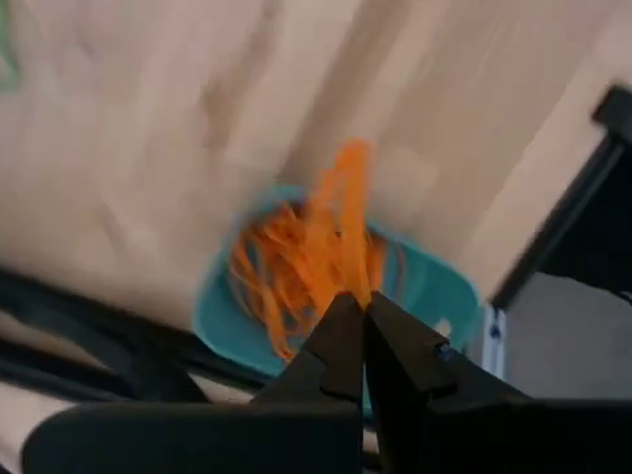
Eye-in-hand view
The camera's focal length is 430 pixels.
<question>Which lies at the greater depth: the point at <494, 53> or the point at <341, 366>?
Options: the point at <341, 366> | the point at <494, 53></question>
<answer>the point at <494, 53></answer>
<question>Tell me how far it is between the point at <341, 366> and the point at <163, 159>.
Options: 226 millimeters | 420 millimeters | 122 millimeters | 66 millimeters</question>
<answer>226 millimeters</answer>
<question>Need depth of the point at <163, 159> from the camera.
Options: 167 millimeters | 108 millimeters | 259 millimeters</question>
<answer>259 millimeters</answer>
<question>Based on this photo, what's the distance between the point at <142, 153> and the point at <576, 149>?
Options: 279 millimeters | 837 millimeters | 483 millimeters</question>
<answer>279 millimeters</answer>
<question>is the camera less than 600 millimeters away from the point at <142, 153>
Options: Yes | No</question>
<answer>Yes</answer>
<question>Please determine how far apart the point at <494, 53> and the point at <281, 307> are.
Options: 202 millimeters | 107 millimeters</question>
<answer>202 millimeters</answer>
